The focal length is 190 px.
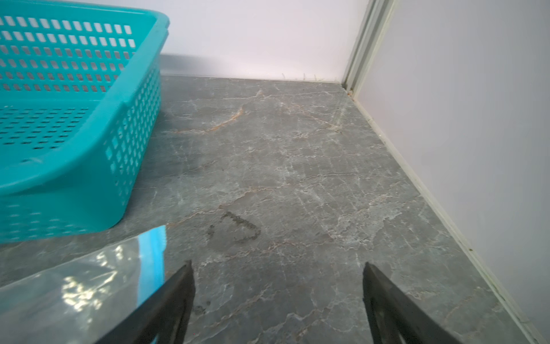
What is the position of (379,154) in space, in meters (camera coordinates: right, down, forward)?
(0.150, -0.016, 0.285)

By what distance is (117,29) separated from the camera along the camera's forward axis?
0.242 m

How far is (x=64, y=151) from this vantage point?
0.302 feet

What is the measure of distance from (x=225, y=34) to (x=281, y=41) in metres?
0.109

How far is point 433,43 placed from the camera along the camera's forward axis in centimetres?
27.5

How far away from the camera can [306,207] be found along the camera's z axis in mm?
211

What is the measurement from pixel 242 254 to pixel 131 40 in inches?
11.24

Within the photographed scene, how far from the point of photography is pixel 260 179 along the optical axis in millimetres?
228

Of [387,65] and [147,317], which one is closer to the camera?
[147,317]

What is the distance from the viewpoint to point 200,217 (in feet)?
0.620

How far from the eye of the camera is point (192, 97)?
0.315m

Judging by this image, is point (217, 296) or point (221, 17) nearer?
point (217, 296)

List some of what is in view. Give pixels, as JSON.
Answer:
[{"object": "zipper", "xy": [151, 253]}]

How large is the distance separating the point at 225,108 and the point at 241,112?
26 mm

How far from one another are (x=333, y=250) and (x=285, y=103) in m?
0.241

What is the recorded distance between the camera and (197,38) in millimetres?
357

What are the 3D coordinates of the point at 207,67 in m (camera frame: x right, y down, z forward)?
(-0.142, -0.186, 0.392)

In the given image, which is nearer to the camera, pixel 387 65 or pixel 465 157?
pixel 465 157
